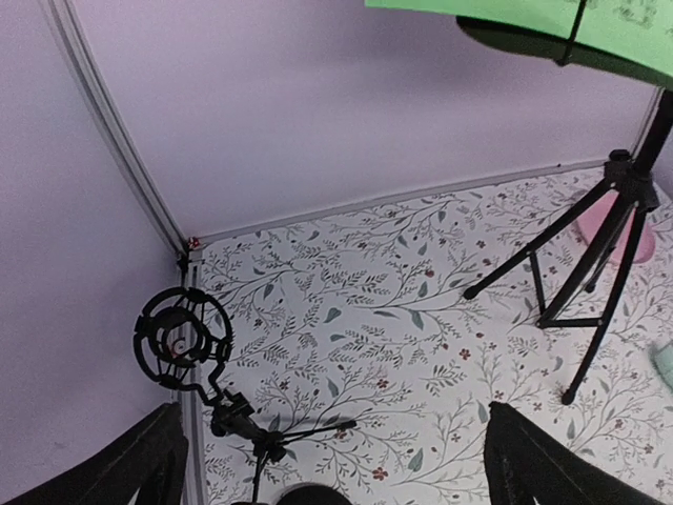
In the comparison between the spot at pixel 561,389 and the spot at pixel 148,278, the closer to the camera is the spot at pixel 561,389.
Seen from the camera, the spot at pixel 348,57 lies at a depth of 19.0 inches.
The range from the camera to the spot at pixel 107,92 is 16.9 inches.
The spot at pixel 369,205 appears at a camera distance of 27.0 inches.
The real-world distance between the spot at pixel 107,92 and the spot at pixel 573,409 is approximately 32.6 inches.
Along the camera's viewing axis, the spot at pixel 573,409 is 15.6 inches out.
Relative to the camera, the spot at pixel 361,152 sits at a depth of 24.3 inches.
